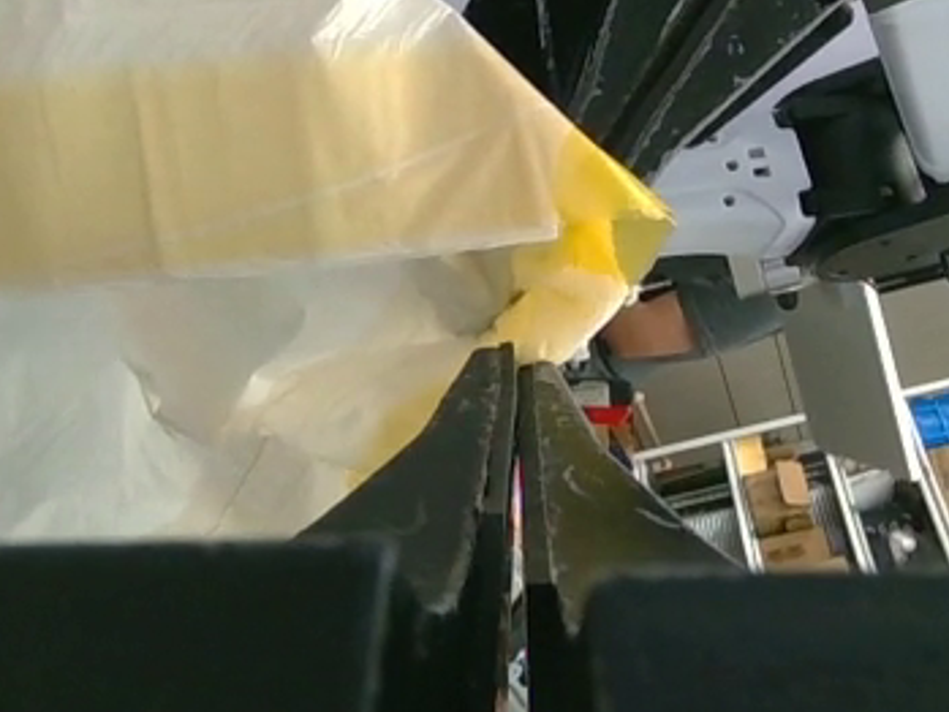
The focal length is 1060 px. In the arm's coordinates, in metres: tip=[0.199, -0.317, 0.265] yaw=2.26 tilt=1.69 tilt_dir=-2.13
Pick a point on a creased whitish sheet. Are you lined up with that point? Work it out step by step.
Creased whitish sheet: pixel (25, 74)
Where the gripper would land if lowered straight down: (300, 440)
Gap right in the picture ≈ -0.063 m
Gap up in the picture ≈ -0.005 m (as if seen from straight overhead; perspective puts the point's pixel above the landing spot)
Picture right, in the arm's axes = (cos(yaw), sin(yaw)) = (cos(2.26), sin(2.26)) = (-0.636, 0.772)
Picture up, in the arm's axes = (-sin(yaw), cos(yaw)) = (-0.772, -0.636)
Move = gap right × picture right + gap up × picture up = -0.063 × (-0.636, 0.772) + (-0.005) × (-0.772, -0.636) = (0.044, -0.045) m
Target = tip + move = (0.199, -0.317) + (0.044, -0.045) = (0.243, -0.362) m
Length of the move = √(0.044² + (-0.045)²) = 0.063 m
Lined up (within 0.02 m)? 0.063 ≥ 0.02, so no
